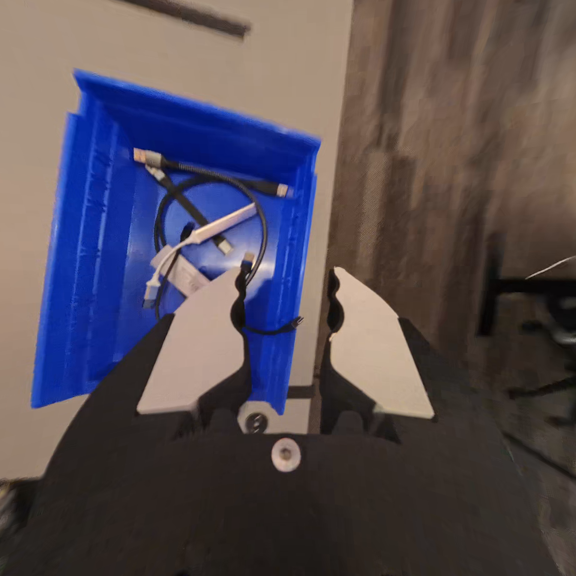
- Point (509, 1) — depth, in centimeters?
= 126.6
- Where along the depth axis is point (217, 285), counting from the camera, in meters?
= 0.109
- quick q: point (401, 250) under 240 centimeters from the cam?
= yes
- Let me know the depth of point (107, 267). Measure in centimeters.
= 26.2
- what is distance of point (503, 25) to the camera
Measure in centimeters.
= 126.5
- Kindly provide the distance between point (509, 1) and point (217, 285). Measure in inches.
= 88.1
